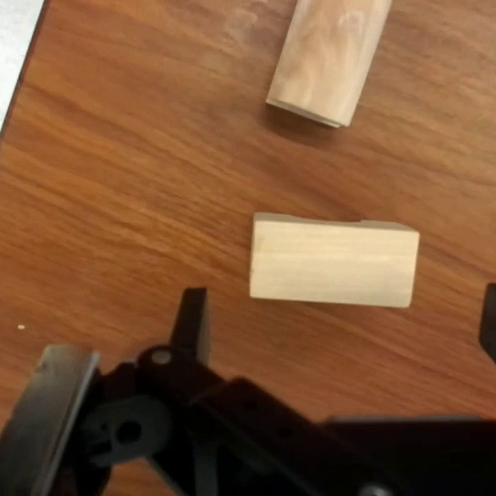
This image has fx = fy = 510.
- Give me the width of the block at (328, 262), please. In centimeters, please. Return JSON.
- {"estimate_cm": 2.9}
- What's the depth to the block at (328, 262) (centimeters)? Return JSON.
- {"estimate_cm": 18.2}
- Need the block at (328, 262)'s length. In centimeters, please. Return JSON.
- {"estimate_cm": 5.9}
